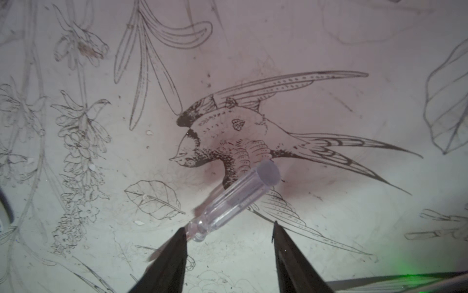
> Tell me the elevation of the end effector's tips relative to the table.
Approximately 1.1 inches
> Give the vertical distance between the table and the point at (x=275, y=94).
Approximately 0.0 inches
